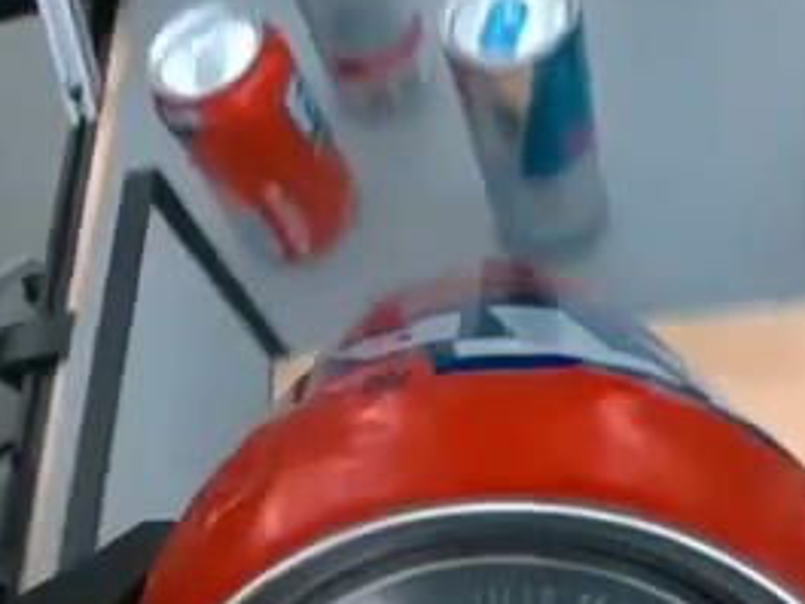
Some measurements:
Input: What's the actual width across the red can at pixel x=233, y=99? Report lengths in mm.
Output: ~60 mm.
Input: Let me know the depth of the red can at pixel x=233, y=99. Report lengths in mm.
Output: ~415 mm.
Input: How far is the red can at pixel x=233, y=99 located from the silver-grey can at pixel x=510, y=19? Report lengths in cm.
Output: ~12 cm.
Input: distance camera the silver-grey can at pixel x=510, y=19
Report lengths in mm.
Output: ~365 mm.
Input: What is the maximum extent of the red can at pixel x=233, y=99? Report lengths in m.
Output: ~0.13 m.
